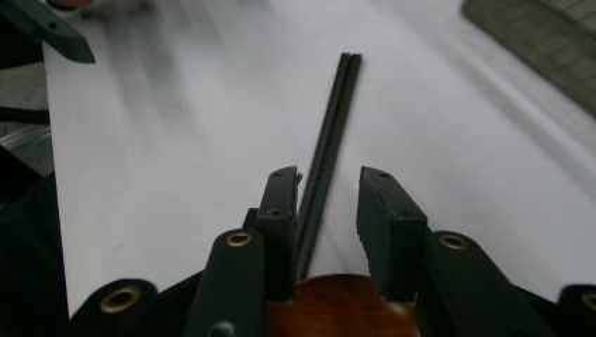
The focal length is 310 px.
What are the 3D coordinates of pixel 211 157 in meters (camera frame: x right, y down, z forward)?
(-0.049, -0.006, 0.174)

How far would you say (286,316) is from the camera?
116mm

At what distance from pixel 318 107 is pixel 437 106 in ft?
0.210

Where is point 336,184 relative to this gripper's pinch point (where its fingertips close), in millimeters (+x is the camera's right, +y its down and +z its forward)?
(11, 2, 40)

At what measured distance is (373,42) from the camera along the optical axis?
0.622ft

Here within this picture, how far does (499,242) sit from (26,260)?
1.074 feet

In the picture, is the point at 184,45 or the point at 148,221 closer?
the point at 148,221

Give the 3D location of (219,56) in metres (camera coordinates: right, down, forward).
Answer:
(-0.053, -0.077, 0.210)

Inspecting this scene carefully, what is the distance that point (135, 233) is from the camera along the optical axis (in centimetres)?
16.2

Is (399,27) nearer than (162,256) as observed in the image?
No

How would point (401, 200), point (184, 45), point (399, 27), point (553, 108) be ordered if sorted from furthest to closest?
point (184, 45) → point (399, 27) → point (553, 108) → point (401, 200)

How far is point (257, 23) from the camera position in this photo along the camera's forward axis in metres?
0.218

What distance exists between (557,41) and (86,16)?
33.3cm

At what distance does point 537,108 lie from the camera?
150mm

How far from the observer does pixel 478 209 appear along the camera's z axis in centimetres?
13.5

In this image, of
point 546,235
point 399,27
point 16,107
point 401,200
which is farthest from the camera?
point 16,107

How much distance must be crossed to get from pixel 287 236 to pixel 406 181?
9.4 cm

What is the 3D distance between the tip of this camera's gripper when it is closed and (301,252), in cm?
4.1

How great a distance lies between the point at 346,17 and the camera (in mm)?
204

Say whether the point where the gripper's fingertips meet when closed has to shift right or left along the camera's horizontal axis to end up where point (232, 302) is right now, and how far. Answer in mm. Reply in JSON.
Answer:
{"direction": "left", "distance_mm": 20}

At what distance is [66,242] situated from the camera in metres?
0.168

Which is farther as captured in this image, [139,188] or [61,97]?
[61,97]

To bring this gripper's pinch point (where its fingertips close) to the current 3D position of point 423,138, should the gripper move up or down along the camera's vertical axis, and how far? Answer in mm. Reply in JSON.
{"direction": "up", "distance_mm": 22}

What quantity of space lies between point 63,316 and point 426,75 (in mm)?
298

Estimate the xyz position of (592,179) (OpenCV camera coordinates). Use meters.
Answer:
(0.128, 0.005, 0.132)

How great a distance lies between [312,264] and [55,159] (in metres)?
0.182

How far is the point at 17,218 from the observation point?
26.2 centimetres
